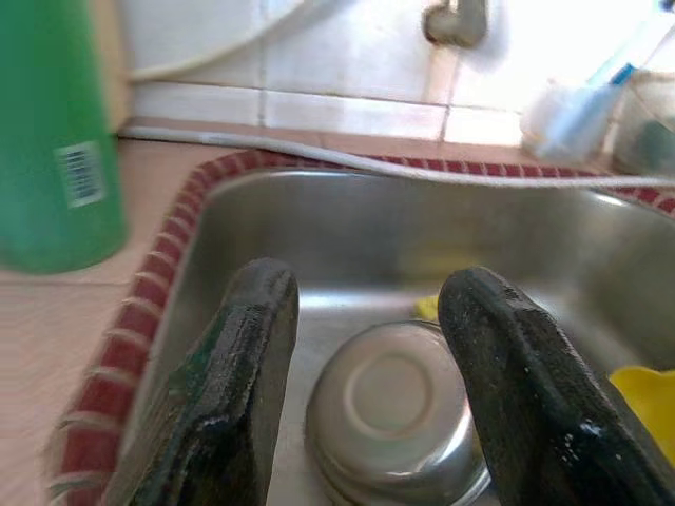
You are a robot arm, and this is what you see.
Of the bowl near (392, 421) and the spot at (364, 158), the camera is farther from the spot at (364, 158).
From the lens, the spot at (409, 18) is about 0.384 m away.
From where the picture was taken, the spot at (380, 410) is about 0.274 m away.
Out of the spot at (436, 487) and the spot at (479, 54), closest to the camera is the spot at (436, 487).
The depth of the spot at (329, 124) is 0.420 m.
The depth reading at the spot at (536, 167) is 0.408 m.
